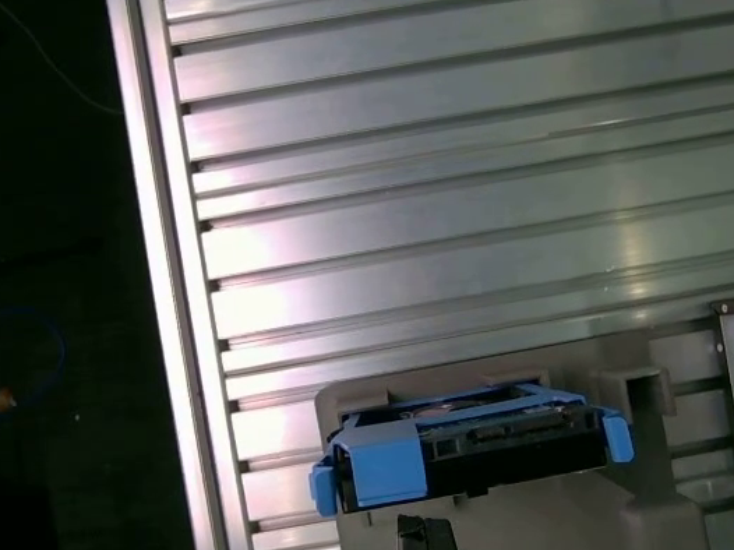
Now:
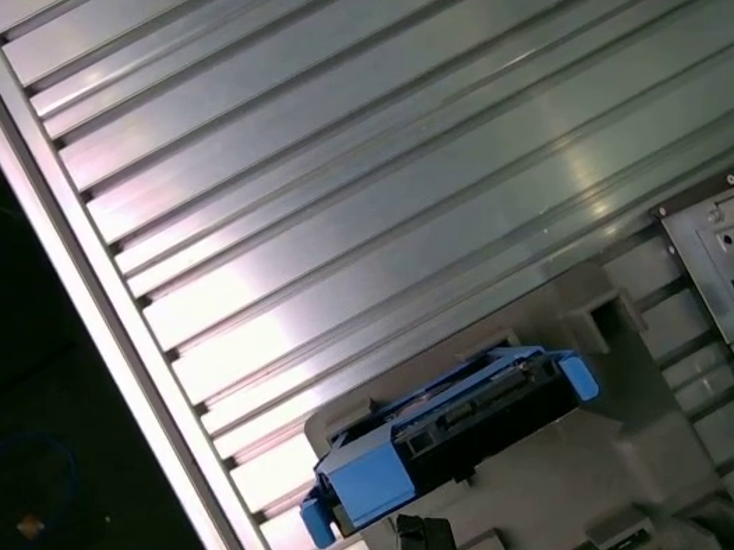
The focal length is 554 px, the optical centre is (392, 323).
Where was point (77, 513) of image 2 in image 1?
[51, 402]
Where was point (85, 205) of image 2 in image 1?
[182, 118]
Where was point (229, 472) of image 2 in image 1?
[230, 414]
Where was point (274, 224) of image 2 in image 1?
[352, 195]
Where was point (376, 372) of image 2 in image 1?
[399, 367]
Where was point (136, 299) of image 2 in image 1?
[198, 221]
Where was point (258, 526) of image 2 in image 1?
[240, 475]
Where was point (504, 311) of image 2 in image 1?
[541, 352]
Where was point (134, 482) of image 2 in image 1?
[114, 392]
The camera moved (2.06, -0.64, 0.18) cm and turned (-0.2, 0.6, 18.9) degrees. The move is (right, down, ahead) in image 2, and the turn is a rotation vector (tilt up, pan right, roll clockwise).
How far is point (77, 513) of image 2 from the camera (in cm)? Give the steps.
Same point in image 1: (51, 402)
Lens distortion: small
Corrected for the turn = (51, 402) rotated by (0.2, -0.6, -18.9) degrees = (87, 508)
Parallax in x = 87 − 77 = 10 px
Pixels from centre = 87 − 392 = -305 px
Depth = (focal length × move right − pixels from centre × move ahead) ÷ parallax = (554 × 2.06 − (-305) × 0.18) ÷ 10 = (1141.24 − (-54.9)) ÷ 10 = 1196.14 ÷ 10 = 119.6 cm
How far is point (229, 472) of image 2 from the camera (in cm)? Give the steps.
Same point in image 1: (230, 414)
Lens distortion: small
Corrected for the turn = (230, 414) rotated by (0.2, -0.6, -18.9) degrees = (262, 461)
Parallax in x = 262 − 229 = 33 px
Pixels from centre = 262 − 392 = -130 px
Depth = (focal length × move right − pixels from centre × move ahead) ÷ parallax = (554 × 2.06 − (-130) × 0.18) ÷ 33 = (1141.24 − (-23.4)) ÷ 33 = 1164.64 ÷ 33 = 35.3 cm
